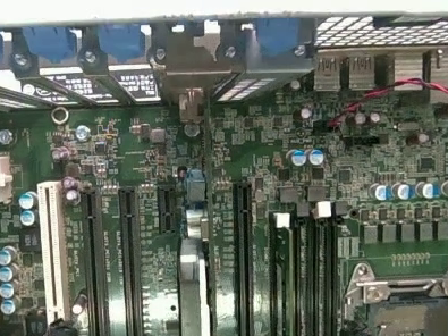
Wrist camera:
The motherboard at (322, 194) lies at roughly two hundred forty-seven millimetres from the camera.
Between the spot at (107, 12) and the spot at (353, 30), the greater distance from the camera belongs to the spot at (353, 30).
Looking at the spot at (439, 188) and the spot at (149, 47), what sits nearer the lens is the spot at (149, 47).
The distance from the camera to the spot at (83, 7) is eighty-eight millimetres.
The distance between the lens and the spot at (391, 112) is two hundred fifty-three millimetres.
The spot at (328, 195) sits two hundred fifty-two millimetres from the camera.
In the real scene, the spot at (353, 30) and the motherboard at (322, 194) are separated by ninety-six millimetres, point to point.
